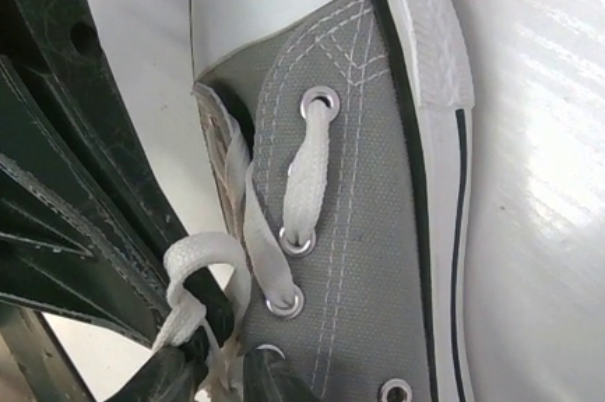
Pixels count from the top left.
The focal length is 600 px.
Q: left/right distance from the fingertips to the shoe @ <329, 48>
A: right: 27 millimetres
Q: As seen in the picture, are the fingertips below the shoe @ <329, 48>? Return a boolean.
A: true
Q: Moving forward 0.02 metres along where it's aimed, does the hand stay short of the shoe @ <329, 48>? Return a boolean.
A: true
